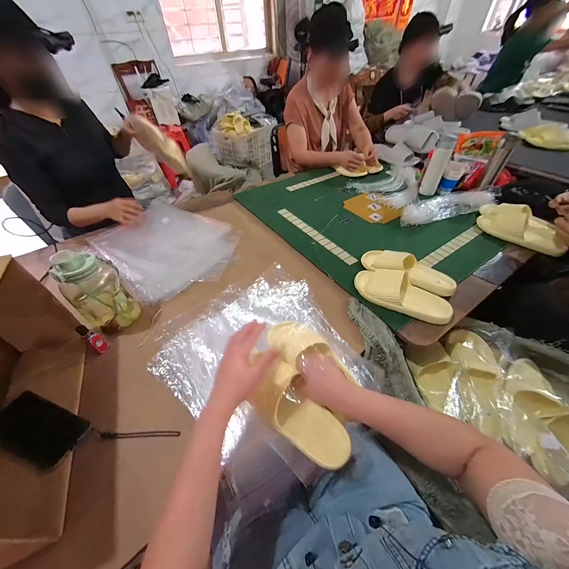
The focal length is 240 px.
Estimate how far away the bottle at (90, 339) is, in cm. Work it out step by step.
Opposite edges: (80, 324), (105, 351)
Actual span parallel to the image plane ≈ 8.2 cm
Span in pixels = √((105 - 80)² + (351 - 324)²) = 37 px
Distance = focal length · actual span / span in pixels = 240 · 8.2 / 37 = 53.2 cm
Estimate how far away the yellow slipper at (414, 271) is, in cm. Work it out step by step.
Opposite edges: (363, 254), (456, 287)
Actual span parallel to the image plane ≈ 28.1 cm
Span in pixels = √((456 - 363)² + (287 - 254)²) = 99 px
Distance = focal length · actual span / span in pixels = 240 · 28.1 / 99 = 68.1 cm
